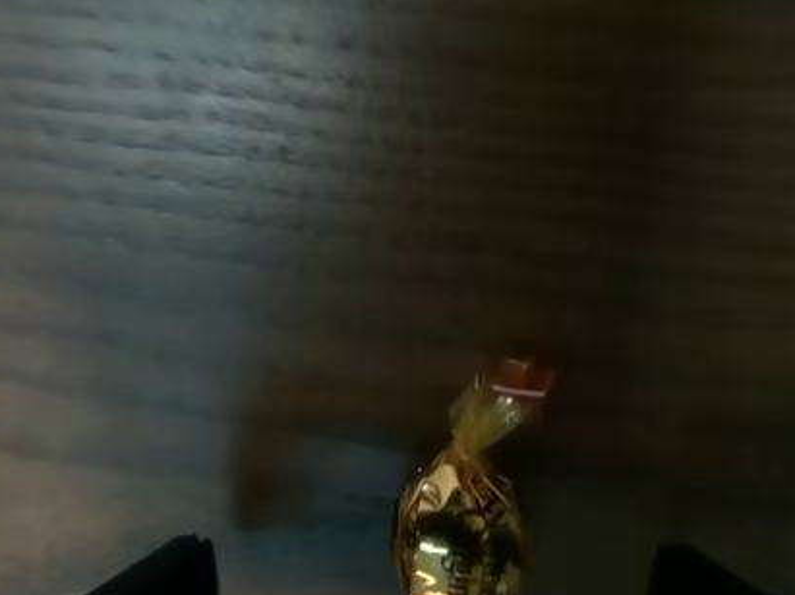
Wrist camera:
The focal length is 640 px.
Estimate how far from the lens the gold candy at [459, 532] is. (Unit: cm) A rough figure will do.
9 centimetres

